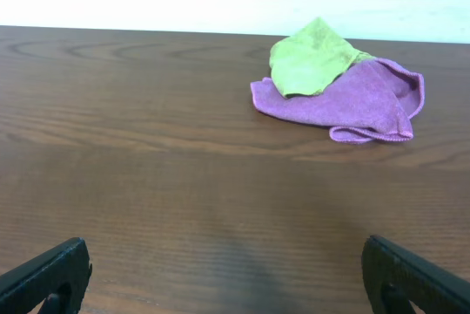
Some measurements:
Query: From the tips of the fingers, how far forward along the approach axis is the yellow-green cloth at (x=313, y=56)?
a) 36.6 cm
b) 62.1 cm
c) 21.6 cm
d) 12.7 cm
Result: a)
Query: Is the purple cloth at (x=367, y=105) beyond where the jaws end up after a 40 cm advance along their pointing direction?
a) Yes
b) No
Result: b)
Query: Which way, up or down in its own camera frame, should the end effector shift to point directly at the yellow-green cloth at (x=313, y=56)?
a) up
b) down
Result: a)
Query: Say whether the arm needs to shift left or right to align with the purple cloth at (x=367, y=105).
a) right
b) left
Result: a)
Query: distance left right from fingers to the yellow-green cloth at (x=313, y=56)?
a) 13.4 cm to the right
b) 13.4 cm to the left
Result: a)
